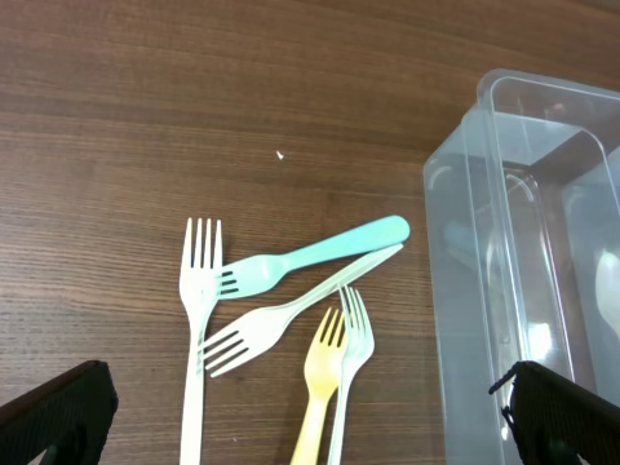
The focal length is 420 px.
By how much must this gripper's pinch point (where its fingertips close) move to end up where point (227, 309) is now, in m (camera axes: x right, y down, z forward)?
(-0.053, 0.016, 0.179)

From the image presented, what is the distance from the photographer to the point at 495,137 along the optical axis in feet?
0.835

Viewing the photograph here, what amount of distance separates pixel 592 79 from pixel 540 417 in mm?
471

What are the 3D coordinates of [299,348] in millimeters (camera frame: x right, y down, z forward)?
(-7, 76, 277)

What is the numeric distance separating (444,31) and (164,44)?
10.31 inches

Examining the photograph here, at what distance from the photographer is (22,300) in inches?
9.84

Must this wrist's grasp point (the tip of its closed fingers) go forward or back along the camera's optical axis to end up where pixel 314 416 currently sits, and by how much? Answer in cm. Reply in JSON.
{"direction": "forward", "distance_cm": 16.7}

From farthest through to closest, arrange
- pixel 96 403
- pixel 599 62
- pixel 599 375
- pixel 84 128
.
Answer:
pixel 599 62 > pixel 599 375 > pixel 84 128 > pixel 96 403

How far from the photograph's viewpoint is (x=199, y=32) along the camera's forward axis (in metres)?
0.343

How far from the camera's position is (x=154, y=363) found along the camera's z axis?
255 mm

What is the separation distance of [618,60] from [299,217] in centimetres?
41.2

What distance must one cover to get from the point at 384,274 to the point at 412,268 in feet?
0.078

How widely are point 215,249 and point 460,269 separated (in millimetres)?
166

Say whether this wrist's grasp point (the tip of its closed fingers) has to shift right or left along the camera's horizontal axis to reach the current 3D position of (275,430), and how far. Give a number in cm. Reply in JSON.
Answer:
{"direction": "left", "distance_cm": 2.1}

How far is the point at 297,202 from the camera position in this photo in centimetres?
31.2

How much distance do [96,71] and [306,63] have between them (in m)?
0.165

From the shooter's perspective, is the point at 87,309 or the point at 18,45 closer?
the point at 87,309

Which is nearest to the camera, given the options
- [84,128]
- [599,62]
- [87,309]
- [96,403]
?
[96,403]

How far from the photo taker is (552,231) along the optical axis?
1.167ft

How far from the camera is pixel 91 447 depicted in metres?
0.087

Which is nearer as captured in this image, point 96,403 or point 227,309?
point 96,403

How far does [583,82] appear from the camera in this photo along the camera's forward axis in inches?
16.78

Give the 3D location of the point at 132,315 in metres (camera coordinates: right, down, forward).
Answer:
(-0.111, 0.052, 0.261)

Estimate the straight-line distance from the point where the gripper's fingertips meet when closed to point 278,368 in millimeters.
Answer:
184

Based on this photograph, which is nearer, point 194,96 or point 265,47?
point 194,96

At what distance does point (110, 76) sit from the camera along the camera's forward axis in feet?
1.024

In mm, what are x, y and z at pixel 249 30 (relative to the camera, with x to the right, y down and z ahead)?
(-51, -172, 355)
